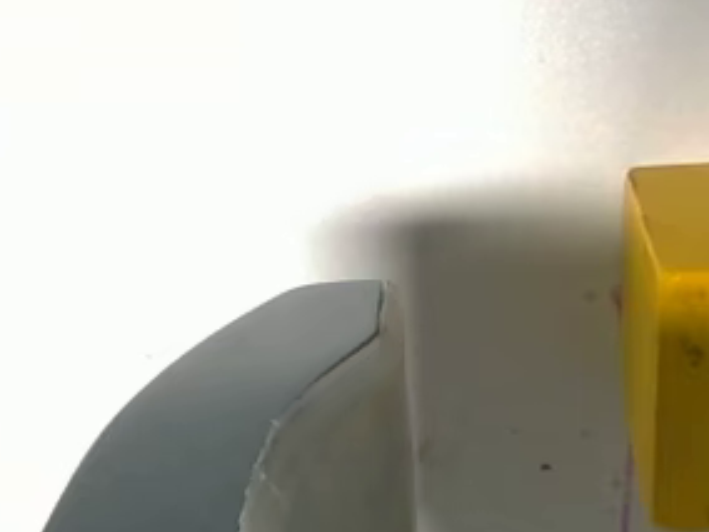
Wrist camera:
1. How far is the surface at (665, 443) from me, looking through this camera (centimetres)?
12.5
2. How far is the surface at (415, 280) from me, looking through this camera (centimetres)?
16.6
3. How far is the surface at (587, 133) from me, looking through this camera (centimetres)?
15.1
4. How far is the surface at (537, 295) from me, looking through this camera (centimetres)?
16.3
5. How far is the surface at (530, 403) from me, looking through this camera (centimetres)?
17.2
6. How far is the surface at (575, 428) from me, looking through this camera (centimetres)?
17.3
